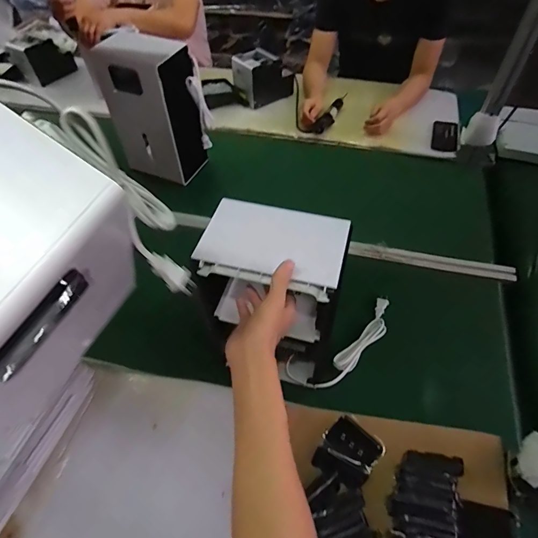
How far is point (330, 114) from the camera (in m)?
1.26
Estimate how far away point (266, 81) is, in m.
1.28
